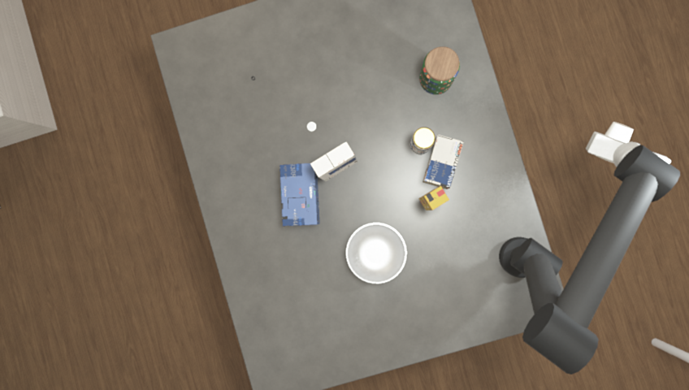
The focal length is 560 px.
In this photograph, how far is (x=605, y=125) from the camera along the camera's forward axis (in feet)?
6.831

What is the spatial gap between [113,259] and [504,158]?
1.561 metres

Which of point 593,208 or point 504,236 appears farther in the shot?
point 593,208

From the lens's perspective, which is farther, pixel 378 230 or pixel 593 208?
pixel 593 208

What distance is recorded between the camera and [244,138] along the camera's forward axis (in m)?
1.482

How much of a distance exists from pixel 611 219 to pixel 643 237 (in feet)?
4.083

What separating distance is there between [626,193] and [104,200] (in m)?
1.878

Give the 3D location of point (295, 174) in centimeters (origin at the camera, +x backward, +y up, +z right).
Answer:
(-140.9, 5.2, -12.4)

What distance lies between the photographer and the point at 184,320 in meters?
2.164

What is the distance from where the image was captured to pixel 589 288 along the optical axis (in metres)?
0.911

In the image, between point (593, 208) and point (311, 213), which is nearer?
point (311, 213)

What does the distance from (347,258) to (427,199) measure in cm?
28.0

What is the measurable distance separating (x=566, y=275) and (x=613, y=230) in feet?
3.868

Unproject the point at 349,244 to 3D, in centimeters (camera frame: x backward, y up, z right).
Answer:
(-142.0, -12.5, 1.3)

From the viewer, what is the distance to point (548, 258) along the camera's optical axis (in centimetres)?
122.0

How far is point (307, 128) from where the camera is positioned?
147.2 centimetres

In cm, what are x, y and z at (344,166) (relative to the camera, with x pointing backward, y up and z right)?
(-137.6, 7.1, -0.1)

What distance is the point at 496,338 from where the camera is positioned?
142.3cm

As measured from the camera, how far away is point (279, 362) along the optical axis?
1.458 m

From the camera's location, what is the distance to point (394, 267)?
1.428 m

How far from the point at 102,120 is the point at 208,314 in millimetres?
872
